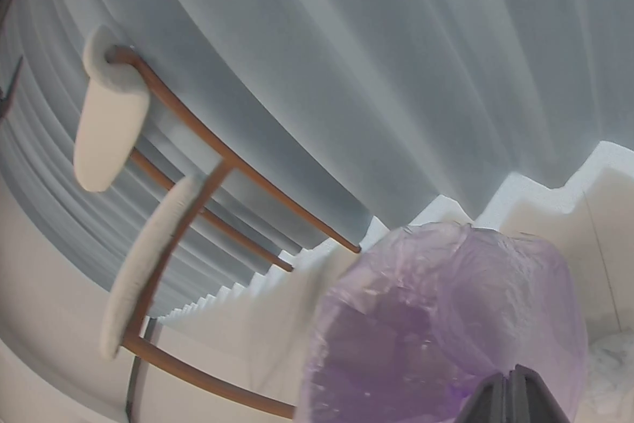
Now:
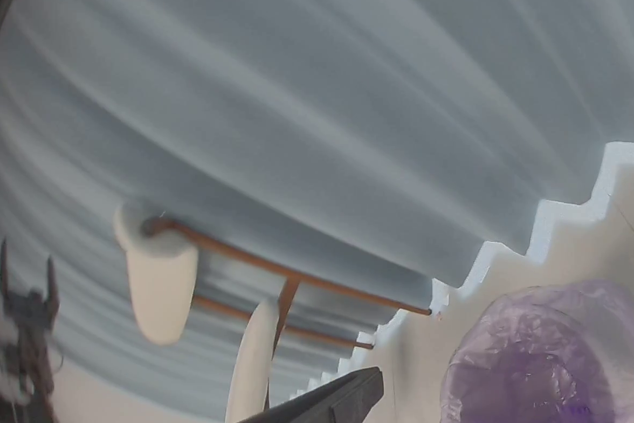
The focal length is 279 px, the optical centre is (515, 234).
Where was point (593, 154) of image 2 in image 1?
[583, 145]
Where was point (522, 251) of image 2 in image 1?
[473, 216]
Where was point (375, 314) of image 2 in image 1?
[304, 235]
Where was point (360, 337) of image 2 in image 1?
[282, 254]
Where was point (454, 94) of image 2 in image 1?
[463, 15]
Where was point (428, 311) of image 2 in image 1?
[357, 248]
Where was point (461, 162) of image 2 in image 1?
[443, 93]
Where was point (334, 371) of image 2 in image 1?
[246, 284]
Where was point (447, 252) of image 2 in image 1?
[397, 191]
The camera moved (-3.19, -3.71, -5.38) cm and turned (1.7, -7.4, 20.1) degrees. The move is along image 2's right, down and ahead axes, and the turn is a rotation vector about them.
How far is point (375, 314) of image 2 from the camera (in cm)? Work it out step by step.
Match in image 1: (304, 235)
Lens distortion: too large to triangulate
Depth by eye ~ 80.7 cm
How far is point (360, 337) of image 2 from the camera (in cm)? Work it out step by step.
Match in image 1: (282, 254)
Lens distortion: too large to triangulate
Depth by eye ~ 88.0 cm
